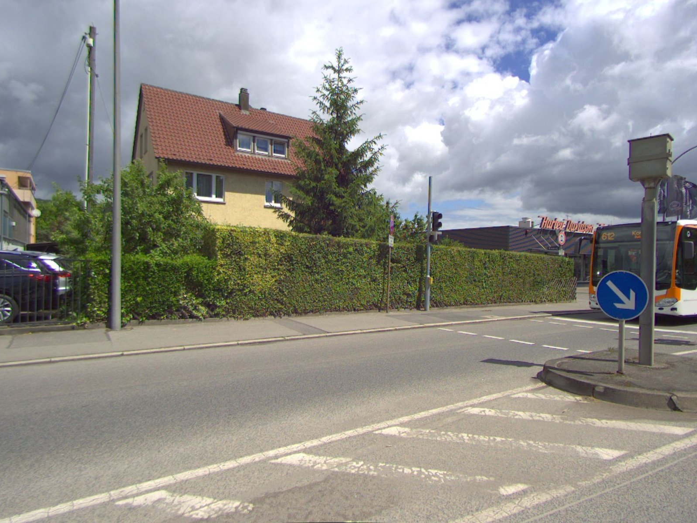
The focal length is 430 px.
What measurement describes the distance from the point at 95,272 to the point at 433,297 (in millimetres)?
10104

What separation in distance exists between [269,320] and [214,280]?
5.23 ft

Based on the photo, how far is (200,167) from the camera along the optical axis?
74.2ft

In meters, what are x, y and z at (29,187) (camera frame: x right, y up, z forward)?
(-34.49, 7.65, 45.56)

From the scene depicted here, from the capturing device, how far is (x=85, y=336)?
25.5ft

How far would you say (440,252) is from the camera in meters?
14.8

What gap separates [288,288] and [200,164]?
555 inches

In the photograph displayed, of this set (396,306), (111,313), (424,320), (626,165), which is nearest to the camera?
(626,165)

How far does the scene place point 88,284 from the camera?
8635mm

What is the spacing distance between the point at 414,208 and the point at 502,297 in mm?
10944

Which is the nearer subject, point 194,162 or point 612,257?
point 612,257

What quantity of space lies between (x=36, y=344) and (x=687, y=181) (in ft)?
128

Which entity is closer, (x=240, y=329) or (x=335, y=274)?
(x=240, y=329)

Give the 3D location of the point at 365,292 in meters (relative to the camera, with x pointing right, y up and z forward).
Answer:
(0.51, -0.89, 12.86)

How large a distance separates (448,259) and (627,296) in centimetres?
968

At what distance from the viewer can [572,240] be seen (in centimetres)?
1435

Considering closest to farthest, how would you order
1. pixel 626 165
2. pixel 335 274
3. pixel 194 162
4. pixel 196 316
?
pixel 626 165
pixel 196 316
pixel 335 274
pixel 194 162

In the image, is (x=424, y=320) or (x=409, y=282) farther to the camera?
(x=409, y=282)

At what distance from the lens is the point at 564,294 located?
19732mm

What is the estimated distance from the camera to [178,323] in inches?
372

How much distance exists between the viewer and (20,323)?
27.0 ft

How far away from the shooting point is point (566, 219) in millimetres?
34601

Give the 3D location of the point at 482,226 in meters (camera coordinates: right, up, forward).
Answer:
(10.10, 2.52, 32.66)
